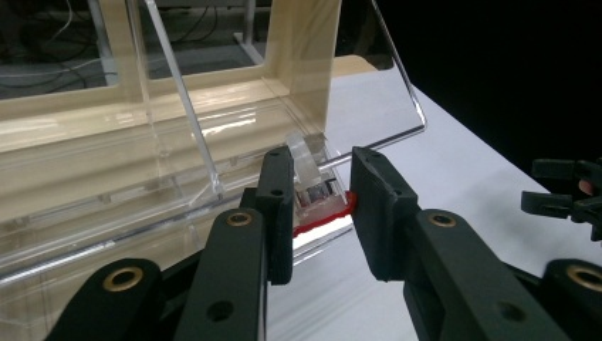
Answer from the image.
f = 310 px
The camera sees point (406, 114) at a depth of 18.7 cm.
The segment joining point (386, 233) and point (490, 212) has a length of 42.6 cm.
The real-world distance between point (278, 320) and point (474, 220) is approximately 29.4 cm.
